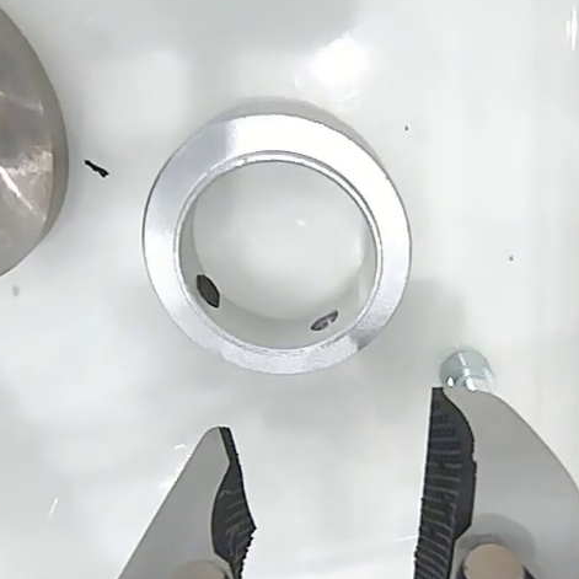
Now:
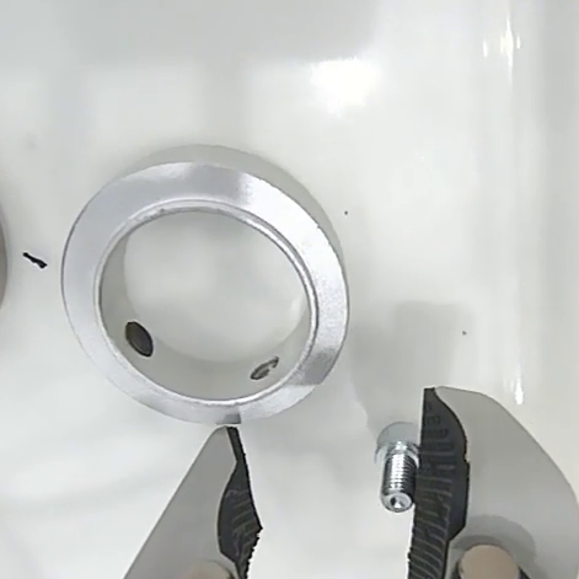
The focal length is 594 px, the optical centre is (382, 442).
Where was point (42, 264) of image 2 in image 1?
[103, 174]
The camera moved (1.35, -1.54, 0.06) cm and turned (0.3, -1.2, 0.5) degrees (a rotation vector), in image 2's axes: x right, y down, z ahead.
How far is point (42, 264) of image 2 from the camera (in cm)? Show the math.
In image 1: (103, 174)
Lens distortion: small
With the camera's turn undone = (103, 174) rotated by (-0.3, 1.2, -0.5) degrees = (116, 183)
Parallax in y = 183 - 264 = -81 px
Pixels from centre = 183 - 442 = -259 px
Depth = (focal length × move down - pixels from centre × move ahead) / parallax = (594 × (-1.54) - (-259) × 0.06) / (-81) = (-914.76 - (-15.54)) / (-81) = -899.22 / (-81) = 11.1 cm
